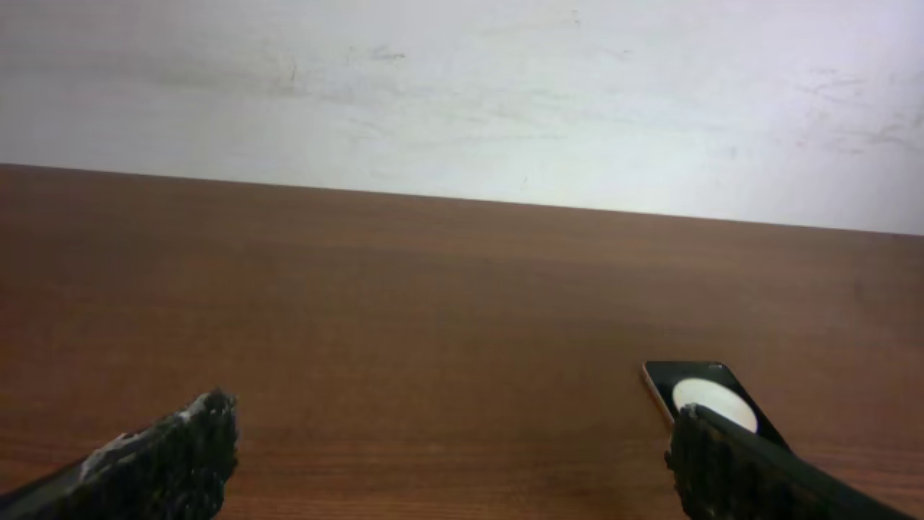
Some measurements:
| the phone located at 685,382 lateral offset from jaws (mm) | 169 to the right |
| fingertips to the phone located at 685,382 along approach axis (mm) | 208 |
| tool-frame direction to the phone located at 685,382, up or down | down |
